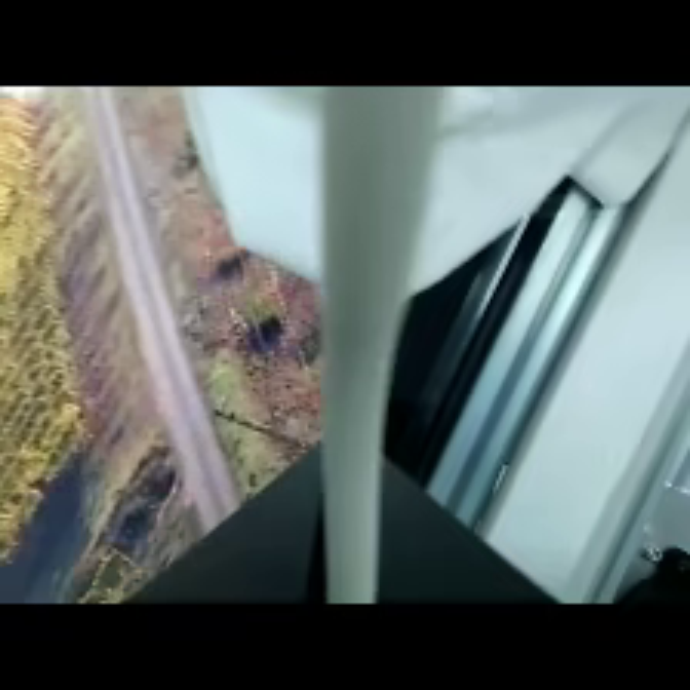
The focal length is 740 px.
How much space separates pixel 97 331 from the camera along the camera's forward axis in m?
0.379

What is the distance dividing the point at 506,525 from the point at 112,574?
0.728ft

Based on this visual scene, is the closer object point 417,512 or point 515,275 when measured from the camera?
point 417,512

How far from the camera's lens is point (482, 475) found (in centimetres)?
42.6

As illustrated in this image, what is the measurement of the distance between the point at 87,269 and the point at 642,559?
359 millimetres

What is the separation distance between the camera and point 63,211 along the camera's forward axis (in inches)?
14.57

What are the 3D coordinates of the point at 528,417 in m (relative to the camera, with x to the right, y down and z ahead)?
(0.118, 0.035, 0.424)

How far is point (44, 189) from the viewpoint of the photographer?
0.368 meters

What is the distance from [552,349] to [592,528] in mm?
109

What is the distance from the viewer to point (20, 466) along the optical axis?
1.251 feet

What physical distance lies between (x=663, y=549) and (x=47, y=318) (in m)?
0.376

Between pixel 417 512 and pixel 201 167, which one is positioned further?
pixel 201 167

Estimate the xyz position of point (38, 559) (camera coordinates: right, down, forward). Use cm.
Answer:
(-14.9, 10.7, 38.9)

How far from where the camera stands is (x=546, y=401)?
0.423 meters

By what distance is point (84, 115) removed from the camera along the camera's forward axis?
1.202ft

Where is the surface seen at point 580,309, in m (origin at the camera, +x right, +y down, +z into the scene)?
(0.147, -0.027, 0.421)

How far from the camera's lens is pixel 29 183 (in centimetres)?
36.7

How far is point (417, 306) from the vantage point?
411 mm

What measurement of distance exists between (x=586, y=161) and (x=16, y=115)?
0.973 feet

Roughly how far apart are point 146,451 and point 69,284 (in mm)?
95
